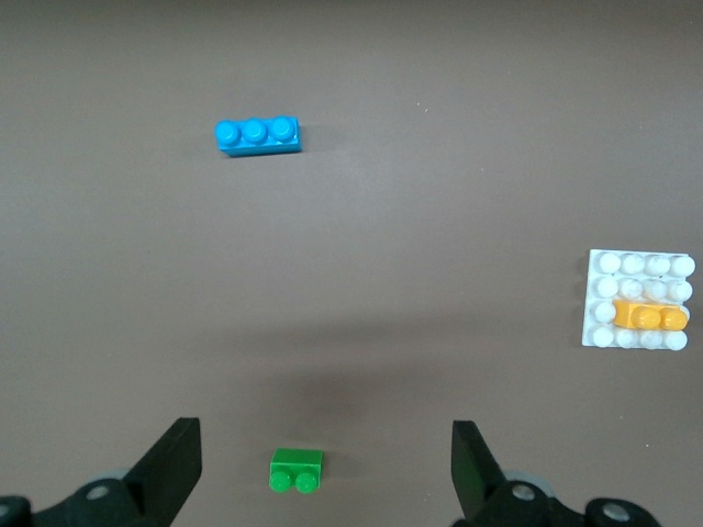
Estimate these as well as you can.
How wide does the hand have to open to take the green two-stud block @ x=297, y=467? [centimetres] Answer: Measured across, the green two-stud block @ x=297, y=467 comes to 6.3 cm.
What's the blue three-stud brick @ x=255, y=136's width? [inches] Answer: The width across the blue three-stud brick @ x=255, y=136 works out to 1.7 in.
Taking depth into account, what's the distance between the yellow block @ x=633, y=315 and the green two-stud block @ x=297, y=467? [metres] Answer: distance from the yellow block @ x=633, y=315 to the green two-stud block @ x=297, y=467 is roughly 0.453 m
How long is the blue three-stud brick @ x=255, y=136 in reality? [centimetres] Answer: At full length, the blue three-stud brick @ x=255, y=136 measures close to 9.3 cm.
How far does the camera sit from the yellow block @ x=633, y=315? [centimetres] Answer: Relative to the camera, the yellow block @ x=633, y=315 sits at a depth of 51.8 cm.
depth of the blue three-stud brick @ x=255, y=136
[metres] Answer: The distance from the camera to the blue three-stud brick @ x=255, y=136 is 0.484 m.
